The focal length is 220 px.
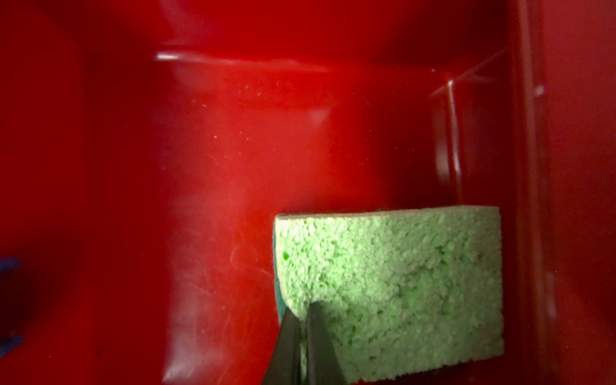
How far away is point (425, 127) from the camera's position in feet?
0.452

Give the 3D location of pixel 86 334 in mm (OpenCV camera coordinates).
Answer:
(-104, 64, 104)

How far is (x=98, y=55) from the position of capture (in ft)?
0.351

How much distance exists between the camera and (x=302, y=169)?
124 millimetres

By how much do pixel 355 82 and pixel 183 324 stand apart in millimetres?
160

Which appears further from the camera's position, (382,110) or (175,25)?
(382,110)

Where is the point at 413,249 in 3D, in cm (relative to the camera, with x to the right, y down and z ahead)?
(5.1, 2.5, 9.9)

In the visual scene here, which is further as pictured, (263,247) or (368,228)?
(263,247)

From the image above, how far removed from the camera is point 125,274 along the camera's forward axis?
11.0 centimetres

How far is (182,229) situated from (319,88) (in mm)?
107

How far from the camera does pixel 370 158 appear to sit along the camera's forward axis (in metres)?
0.131

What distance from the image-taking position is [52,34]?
0.093m

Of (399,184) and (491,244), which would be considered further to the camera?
(399,184)

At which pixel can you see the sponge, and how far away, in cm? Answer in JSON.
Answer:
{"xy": [400, 276], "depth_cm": 9.7}

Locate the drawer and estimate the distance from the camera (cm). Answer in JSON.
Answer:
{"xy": [199, 150], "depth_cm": 11.6}

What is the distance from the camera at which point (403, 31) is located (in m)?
0.113

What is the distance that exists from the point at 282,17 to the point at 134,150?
0.316 feet

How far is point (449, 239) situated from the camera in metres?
0.103

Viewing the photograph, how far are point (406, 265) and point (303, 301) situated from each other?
0.049 m
